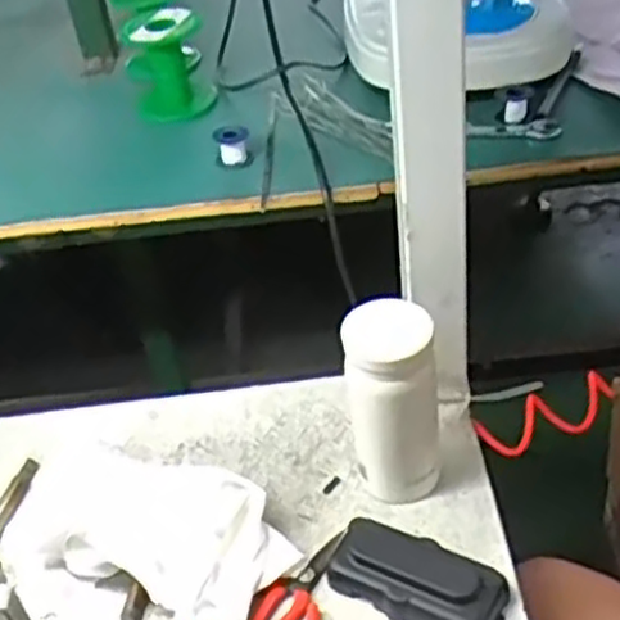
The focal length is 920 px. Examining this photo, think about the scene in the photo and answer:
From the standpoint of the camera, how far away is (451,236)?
0.586 metres

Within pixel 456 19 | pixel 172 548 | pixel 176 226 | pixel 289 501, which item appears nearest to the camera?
pixel 456 19

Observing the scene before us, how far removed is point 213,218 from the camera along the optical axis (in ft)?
2.228

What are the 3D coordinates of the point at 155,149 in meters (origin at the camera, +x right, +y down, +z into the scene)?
(-0.125, -0.130, 0.753)

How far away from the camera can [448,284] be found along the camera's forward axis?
0.615 metres

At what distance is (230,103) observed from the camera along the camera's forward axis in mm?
784

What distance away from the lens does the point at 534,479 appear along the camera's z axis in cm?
142.1

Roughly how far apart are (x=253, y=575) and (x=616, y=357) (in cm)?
102.5

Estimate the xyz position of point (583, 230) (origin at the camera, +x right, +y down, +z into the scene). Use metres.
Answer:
(0.585, -0.170, 1.969)

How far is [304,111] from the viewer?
2.491 ft

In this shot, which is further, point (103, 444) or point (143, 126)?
point (143, 126)

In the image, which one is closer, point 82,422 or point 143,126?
point 82,422

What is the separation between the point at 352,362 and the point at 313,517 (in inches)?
4.94

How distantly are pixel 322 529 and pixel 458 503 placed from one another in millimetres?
92

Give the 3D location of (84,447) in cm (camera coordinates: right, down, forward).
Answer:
(-16.4, 10.0, 67.3)

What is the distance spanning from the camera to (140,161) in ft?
2.452

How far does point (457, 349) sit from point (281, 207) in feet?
0.534

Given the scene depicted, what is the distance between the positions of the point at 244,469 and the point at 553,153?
322 mm

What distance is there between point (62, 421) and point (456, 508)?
12.06 inches

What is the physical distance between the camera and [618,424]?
113.3 centimetres

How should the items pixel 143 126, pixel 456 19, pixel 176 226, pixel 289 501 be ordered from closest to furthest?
1. pixel 456 19
2. pixel 289 501
3. pixel 176 226
4. pixel 143 126

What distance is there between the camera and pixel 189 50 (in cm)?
87.4

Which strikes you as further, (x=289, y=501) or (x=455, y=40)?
(x=289, y=501)
